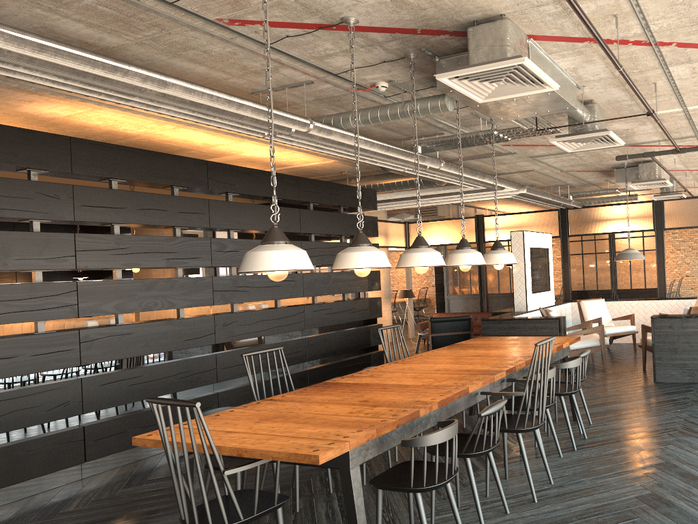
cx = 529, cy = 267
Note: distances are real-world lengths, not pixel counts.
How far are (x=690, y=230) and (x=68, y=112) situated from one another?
13571 mm

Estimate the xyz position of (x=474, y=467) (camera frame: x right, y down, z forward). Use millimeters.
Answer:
(-417, 1535, 4372)

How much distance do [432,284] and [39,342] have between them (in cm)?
1440

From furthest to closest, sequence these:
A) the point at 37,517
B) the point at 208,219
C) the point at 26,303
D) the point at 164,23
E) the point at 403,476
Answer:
the point at 208,219
the point at 26,303
the point at 37,517
the point at 164,23
the point at 403,476

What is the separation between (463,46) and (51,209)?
11.3 feet

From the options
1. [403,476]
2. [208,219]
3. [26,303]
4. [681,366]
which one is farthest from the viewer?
[681,366]

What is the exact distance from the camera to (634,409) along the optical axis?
586 cm

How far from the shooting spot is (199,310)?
22.0ft

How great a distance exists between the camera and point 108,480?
4.49 meters

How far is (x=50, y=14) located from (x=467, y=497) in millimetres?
3831

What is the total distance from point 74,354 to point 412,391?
306 cm

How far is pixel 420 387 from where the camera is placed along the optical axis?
3604 millimetres

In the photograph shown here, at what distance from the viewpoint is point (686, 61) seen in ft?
14.9

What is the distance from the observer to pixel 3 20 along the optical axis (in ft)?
10.8

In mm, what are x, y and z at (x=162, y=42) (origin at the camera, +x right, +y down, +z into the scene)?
(-2396, -1468, 3702)

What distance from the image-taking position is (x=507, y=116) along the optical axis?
5024 mm

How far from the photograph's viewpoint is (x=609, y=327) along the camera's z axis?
9.76 m

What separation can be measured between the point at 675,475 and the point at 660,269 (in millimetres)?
7514

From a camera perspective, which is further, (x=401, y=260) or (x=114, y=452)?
(x=114, y=452)

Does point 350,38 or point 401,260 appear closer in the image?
point 350,38

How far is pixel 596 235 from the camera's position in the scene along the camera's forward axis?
12756 mm

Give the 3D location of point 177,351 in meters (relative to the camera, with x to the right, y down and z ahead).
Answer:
(-3.31, 0.79, 5.34)

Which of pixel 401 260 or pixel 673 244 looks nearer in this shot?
pixel 401 260
